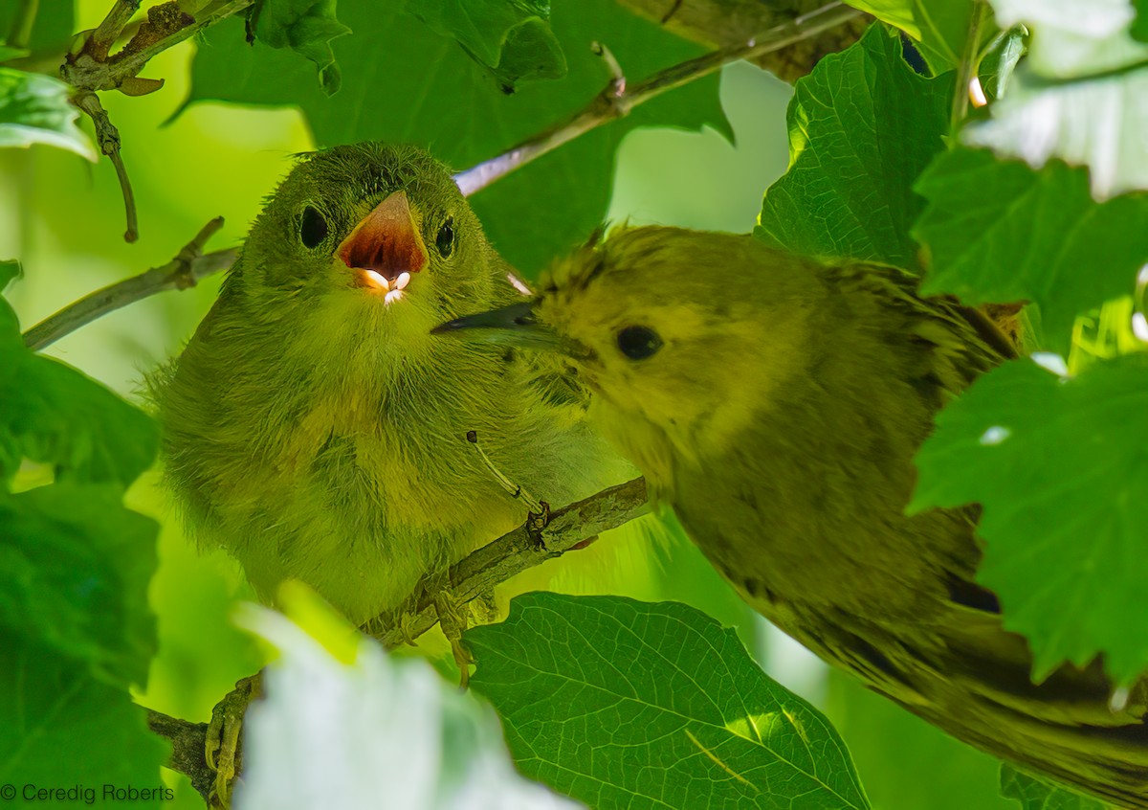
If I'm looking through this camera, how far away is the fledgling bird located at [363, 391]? ~31.5 cm
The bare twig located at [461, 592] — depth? ~28.4 cm
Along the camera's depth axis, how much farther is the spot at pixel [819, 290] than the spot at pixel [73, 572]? ~5.8 cm
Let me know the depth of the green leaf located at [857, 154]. ~26.7 cm
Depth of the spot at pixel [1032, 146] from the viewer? ~17.9 cm
